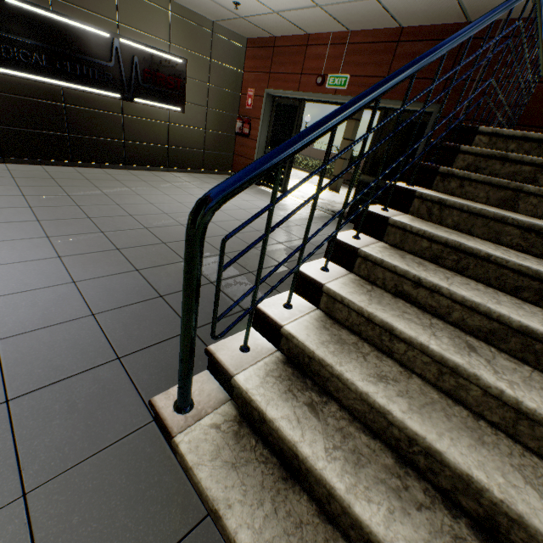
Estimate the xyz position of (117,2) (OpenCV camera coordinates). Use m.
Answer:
(-2.78, -4.84, 4.89)

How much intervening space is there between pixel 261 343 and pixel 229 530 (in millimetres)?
766

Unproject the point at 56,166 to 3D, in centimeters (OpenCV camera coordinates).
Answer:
(-419, -204, 529)

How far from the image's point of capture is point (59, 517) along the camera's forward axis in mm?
1003

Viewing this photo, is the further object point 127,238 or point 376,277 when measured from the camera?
point 127,238

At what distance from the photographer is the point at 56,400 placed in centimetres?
137

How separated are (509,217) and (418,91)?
4108 mm

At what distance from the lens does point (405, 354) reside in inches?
50.7

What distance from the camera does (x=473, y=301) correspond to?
1.28m

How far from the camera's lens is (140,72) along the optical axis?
5535 millimetres

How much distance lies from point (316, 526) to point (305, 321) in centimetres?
82

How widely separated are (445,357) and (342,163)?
475 inches

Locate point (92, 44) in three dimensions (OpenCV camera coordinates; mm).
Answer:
(-3207, -4075, 4875)

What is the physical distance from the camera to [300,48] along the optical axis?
582 centimetres

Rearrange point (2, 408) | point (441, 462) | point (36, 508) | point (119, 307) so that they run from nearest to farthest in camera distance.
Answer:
point (441, 462), point (36, 508), point (2, 408), point (119, 307)

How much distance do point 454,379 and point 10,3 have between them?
7.11 metres

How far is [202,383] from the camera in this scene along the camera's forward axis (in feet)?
4.64

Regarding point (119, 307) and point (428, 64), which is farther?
point (119, 307)

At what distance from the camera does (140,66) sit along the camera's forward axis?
5.49 meters

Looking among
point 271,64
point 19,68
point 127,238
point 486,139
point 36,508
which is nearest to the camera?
point 36,508

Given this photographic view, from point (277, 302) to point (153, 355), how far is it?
879 mm

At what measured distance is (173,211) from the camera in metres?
4.27

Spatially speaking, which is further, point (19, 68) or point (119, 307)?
point (19, 68)
